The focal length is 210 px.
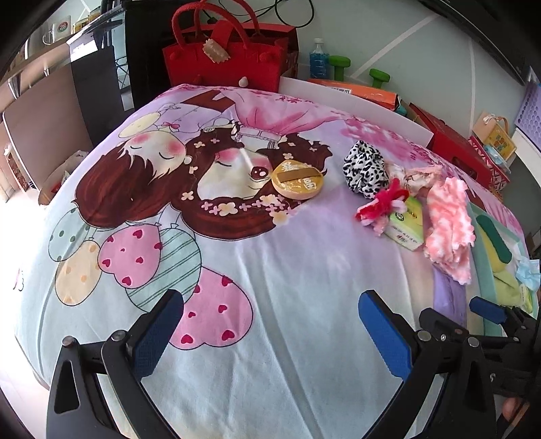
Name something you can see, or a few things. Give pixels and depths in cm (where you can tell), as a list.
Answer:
- orange box (358, 92): 38.0 cm
- red felt handbag (222, 57): 32.8 cm
- blue-liquid bottle (319, 60): 48.9 cm
- cartoon-print bedsheet (236, 256): 15.9 cm
- mug (57, 28)

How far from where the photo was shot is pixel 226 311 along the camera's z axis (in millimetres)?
135

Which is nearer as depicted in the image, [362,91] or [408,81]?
[362,91]

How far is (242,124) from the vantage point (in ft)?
0.89

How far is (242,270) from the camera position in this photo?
15.3 centimetres

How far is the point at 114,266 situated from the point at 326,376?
183 mm

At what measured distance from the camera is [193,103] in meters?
0.28

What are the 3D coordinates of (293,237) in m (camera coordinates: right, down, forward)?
(0.020, 0.005, 0.174)

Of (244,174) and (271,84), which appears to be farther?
(271,84)

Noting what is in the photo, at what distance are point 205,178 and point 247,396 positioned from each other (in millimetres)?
195

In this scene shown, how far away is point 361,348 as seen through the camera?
12.6 centimetres

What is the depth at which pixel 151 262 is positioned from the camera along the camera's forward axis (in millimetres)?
145

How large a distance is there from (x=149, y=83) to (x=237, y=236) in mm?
516

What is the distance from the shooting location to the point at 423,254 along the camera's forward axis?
18.2cm

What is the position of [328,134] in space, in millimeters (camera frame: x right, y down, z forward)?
(93, -153, 291)

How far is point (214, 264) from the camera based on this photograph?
0.15 meters

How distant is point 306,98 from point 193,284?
453mm
